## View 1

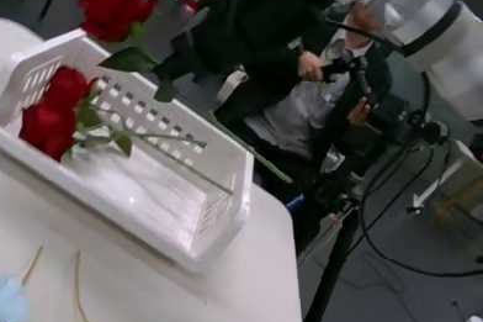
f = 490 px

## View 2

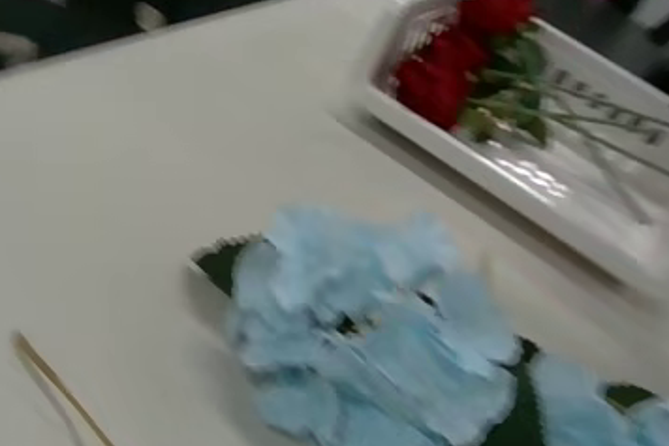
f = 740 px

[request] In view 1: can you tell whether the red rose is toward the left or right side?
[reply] left
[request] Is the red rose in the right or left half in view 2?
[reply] right
